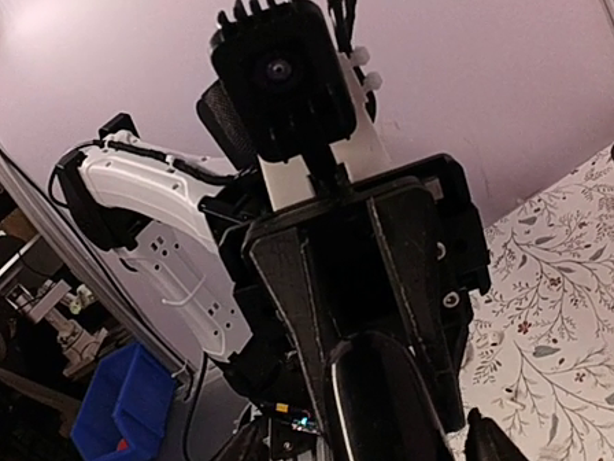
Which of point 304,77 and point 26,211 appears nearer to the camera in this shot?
point 304,77

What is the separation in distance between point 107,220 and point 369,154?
0.35m

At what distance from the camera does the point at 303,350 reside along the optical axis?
0.417ft

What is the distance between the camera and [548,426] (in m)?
0.39

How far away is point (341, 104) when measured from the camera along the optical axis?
144 millimetres

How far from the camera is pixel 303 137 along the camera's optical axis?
151 mm

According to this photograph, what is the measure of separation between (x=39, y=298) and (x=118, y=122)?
0.63 metres

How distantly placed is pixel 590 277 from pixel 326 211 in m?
0.47

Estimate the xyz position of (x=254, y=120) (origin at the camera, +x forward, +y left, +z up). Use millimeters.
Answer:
(145, 17, 35)

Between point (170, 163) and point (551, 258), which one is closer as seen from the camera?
point (170, 163)

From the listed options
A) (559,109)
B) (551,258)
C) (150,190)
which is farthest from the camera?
(559,109)

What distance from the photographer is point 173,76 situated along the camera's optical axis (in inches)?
26.04

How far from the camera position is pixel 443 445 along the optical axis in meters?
0.08

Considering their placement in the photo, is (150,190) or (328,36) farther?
(150,190)

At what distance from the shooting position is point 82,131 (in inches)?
27.13

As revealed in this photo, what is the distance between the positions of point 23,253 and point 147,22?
0.53 meters

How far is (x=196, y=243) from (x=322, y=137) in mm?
406

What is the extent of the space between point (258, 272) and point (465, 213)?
0.273 feet

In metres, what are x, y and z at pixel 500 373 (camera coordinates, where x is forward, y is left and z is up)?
(0.476, -0.213, -0.163)

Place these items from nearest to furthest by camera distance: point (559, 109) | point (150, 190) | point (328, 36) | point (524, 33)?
point (328, 36) → point (150, 190) → point (524, 33) → point (559, 109)

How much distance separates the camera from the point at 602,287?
18.29 inches

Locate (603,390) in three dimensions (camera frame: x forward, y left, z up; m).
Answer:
(0.371, -0.281, -0.161)

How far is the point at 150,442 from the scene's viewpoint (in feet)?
2.42
